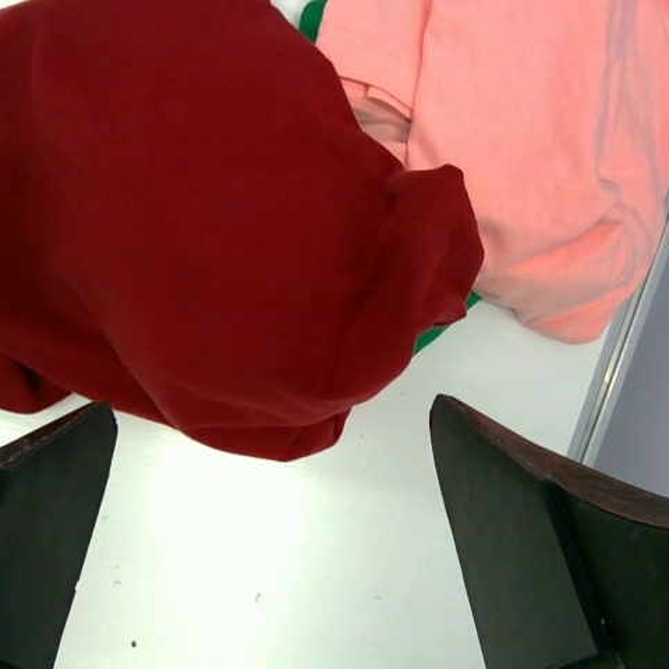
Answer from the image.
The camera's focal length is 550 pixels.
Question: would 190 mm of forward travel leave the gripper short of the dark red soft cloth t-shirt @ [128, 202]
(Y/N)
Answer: N

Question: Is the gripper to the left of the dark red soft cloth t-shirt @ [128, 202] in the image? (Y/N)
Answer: N

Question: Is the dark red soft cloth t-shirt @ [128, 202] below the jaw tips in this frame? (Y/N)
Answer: N

